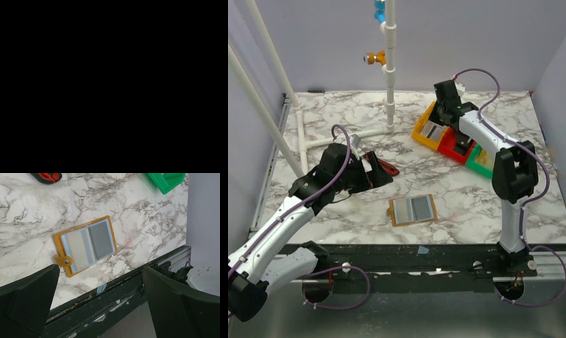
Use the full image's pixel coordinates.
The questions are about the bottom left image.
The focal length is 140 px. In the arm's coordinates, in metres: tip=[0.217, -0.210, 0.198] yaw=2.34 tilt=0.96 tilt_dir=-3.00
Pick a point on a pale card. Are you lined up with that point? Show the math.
Pale card: pixel (76, 250)
Spot straight below the gripper: (43, 250)
Error right in the picture: about 0.069 m
Error up in the picture: about -0.004 m
Picture right, in the arm's axes = (cos(yaw), sin(yaw)) = (cos(2.34), sin(2.34)) = (-0.696, 0.718)
Picture up, in the arm's axes = (-sin(yaw), cos(yaw)) = (-0.718, -0.696)
Move = error right * picture right + error up * picture up = 0.069 * (-0.696, 0.718) + (-0.004) * (-0.718, -0.696) = (-0.045, 0.052) m
New position = tip + move = (0.217, -0.210) + (-0.045, 0.052) = (0.172, -0.158) m
Length of the move = sqrt((-0.045)^2 + 0.052^2) = 0.069 m
Lined up (within 0.02 m)? 0.069 >= 0.02, so no
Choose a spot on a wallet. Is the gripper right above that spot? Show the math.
Wallet: pixel (62, 260)
Spot straight below the gripper: (43, 250)
Error right in the picture: about 0.027 m
Error up in the picture: about -0.019 m
Picture right, in the arm's axes = (cos(yaw), sin(yaw)) = (cos(2.34), sin(2.34)) = (-0.696, 0.718)
Picture up, in the arm's axes = (-sin(yaw), cos(yaw)) = (-0.718, -0.696)
Move = error right * picture right + error up * picture up = 0.027 * (-0.696, 0.718) + (-0.019) * (-0.718, -0.696) = (-0.005, 0.033) m
New position = tip + move = (0.217, -0.210) + (-0.005, 0.033) = (0.212, -0.177) m
Length of the move = sqrt((-0.005)^2 + 0.033^2) = 0.033 m
Lined up (within 0.02 m)? 0.033 >= 0.02, so no
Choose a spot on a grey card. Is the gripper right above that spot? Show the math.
Grey card: pixel (101, 239)
Spot straight below the gripper: (43, 250)
Error right in the picture: about 0.138 m
Error up in the picture: about 0.016 m
Picture right, in the arm's axes = (cos(yaw), sin(yaw)) = (cos(2.34), sin(2.34)) = (-0.696, 0.718)
Picture up, in the arm's axes = (-sin(yaw), cos(yaw)) = (-0.718, -0.696)
Move = error right * picture right + error up * picture up = 0.138 * (-0.696, 0.718) + 0.016 * (-0.718, -0.696) = (-0.108, 0.088) m
New position = tip + move = (0.217, -0.210) + (-0.108, 0.088) = (0.109, -0.122) m
Length of the move = sqrt((-0.108)^2 + 0.088^2) = 0.139 m
Lined up (within 0.02 m)? 0.139 >= 0.02, so no
